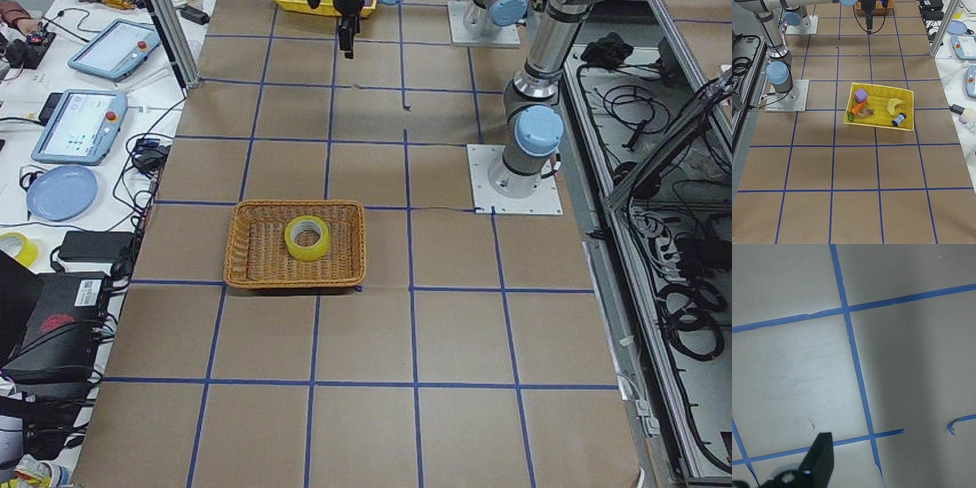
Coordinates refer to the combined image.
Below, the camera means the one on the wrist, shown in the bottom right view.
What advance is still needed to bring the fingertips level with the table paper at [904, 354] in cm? 30.0 cm
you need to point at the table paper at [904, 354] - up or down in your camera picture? up
